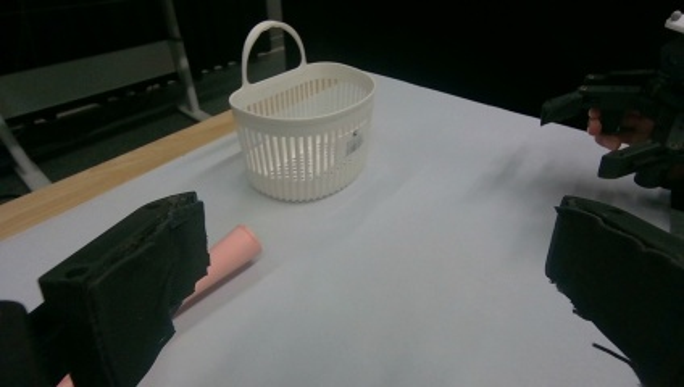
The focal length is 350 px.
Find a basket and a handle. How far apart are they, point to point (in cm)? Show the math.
Basket: pixel (323, 157), depth ≈ 34.2 cm
Handle: pixel (266, 24), depth ≈ 34.9 cm
Gap in the image plane ≈ 14.5 cm
Depth gap = 34.9 − 34.2 = 0.7 cm
Total distance = √(gap in the image plane² + depth gap²) = √(14.5² + 0.7²) = 14.5 cm
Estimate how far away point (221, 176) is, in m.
0.411
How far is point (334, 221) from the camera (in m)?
0.354
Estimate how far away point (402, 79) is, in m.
0.831
